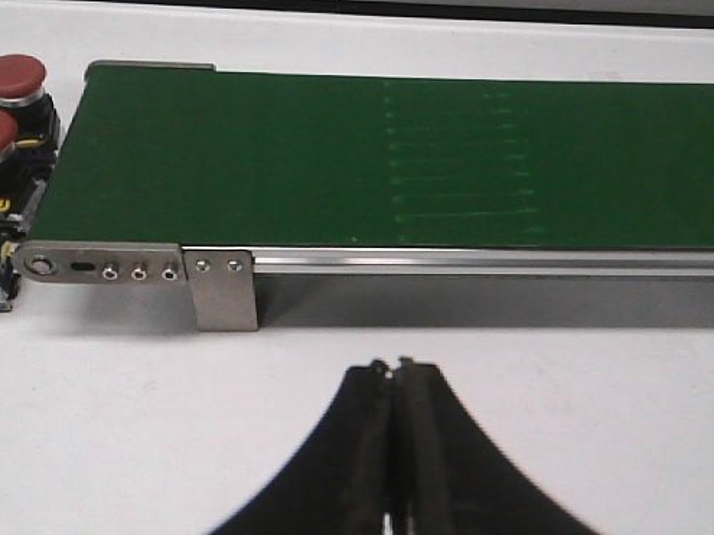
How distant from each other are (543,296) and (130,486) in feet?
0.83

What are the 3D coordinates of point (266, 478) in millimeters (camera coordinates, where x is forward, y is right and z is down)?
(354, -44, 103)

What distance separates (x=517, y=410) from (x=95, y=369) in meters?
0.23

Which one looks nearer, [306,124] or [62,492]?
[62,492]

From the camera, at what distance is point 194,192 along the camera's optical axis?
0.38 metres

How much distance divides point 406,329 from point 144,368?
145 mm

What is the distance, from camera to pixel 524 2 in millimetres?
631

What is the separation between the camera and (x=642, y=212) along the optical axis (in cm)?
38.4

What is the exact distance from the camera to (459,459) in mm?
86

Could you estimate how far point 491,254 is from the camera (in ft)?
1.19

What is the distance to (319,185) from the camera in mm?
389

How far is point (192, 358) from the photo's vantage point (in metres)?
0.40

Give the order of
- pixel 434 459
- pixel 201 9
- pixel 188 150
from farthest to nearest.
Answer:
1. pixel 201 9
2. pixel 188 150
3. pixel 434 459

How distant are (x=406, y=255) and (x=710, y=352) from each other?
196 mm

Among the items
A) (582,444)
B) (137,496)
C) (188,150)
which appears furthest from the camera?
(188,150)

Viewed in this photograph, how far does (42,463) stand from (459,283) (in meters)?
0.24

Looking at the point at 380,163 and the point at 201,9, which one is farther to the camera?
the point at 201,9

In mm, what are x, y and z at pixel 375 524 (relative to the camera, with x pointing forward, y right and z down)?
(76, 2, 27)

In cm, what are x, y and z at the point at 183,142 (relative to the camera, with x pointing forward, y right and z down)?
(40.8, -9.8, -7.2)

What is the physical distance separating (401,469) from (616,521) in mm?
285

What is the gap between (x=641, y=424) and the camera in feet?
1.24

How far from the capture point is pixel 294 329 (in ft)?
1.34

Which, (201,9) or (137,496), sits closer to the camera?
(137,496)
